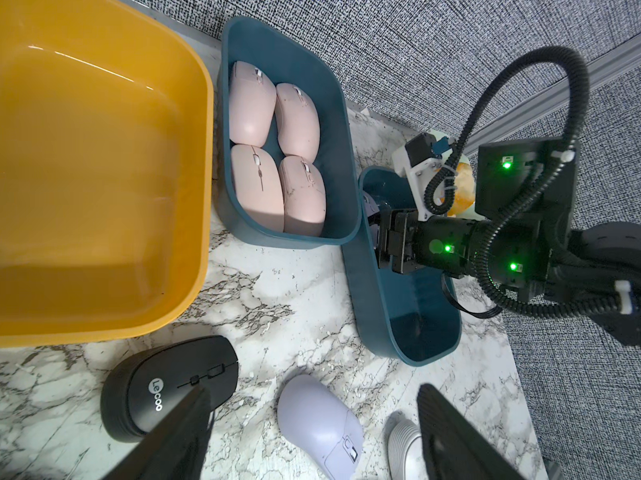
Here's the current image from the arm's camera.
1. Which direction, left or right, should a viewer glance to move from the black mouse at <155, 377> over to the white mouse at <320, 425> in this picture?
right
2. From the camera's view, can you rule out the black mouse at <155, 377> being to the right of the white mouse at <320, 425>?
yes
